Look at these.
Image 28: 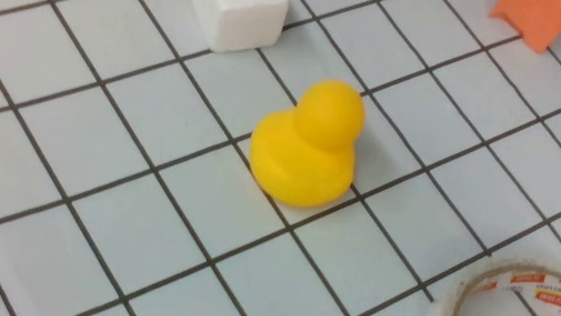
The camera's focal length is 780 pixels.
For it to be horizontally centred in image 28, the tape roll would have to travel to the left.
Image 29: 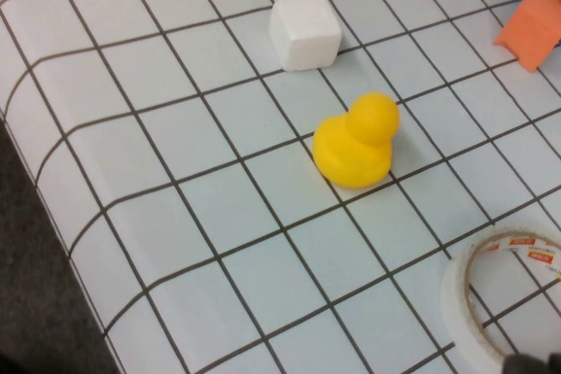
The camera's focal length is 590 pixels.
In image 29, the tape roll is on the right.
